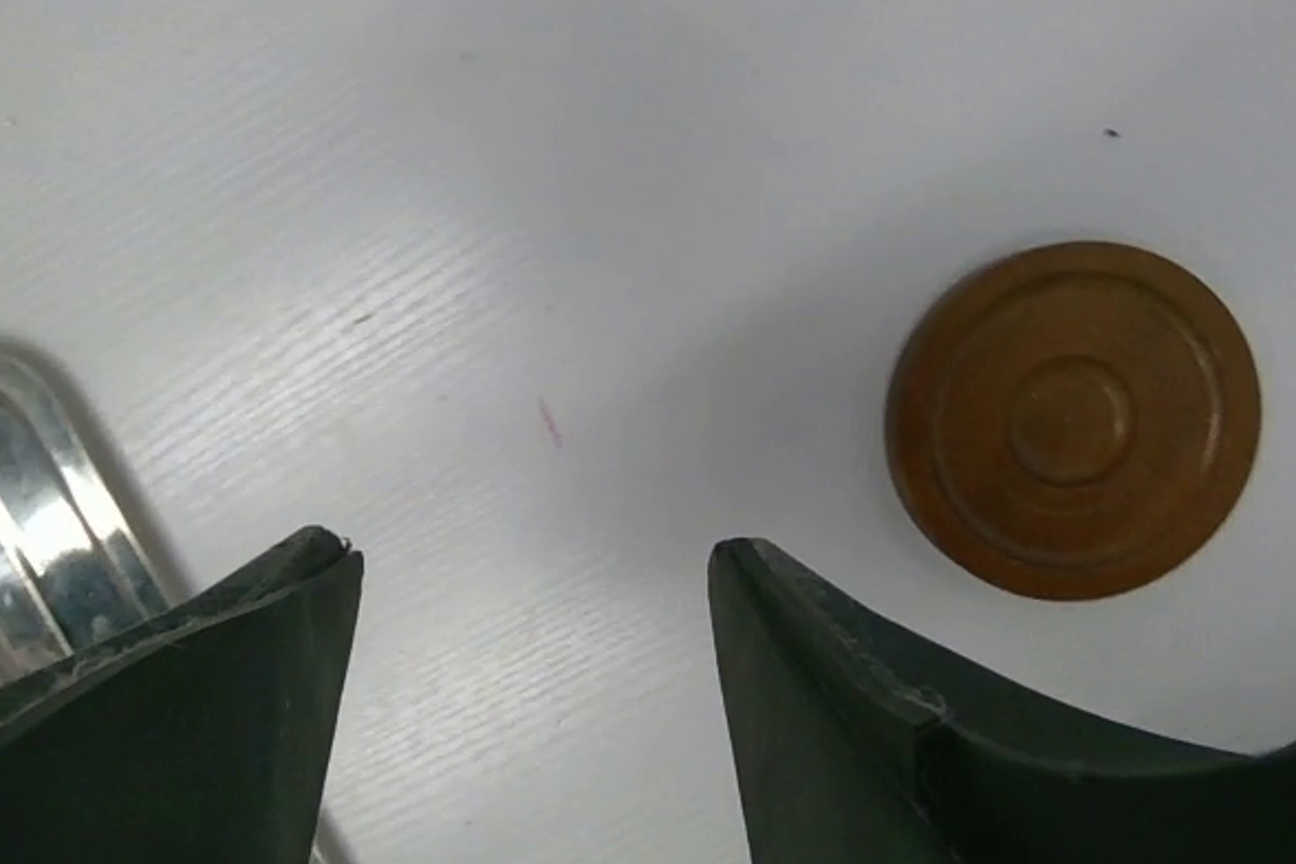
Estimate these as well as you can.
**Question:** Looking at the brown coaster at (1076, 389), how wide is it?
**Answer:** 11.2 centimetres

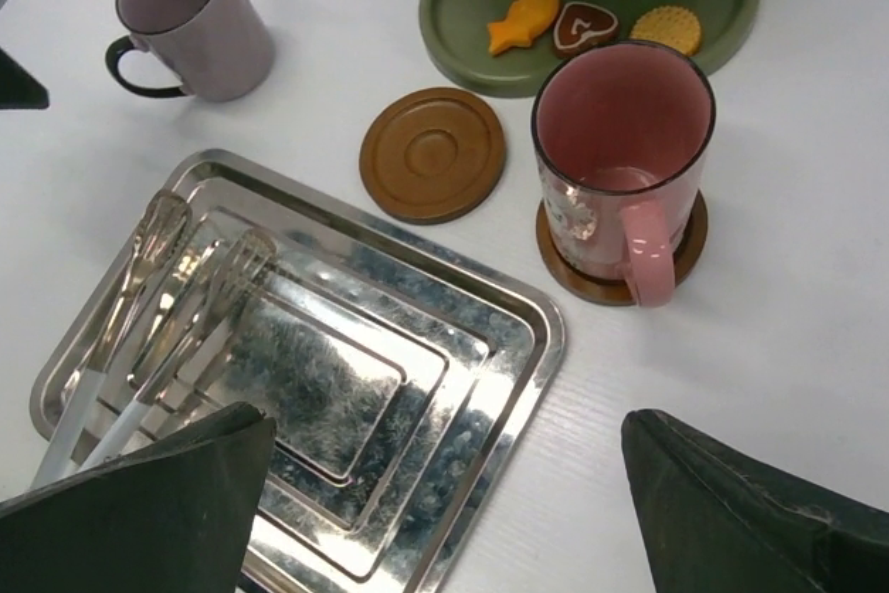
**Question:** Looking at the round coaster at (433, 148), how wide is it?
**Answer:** 10.9 centimetres

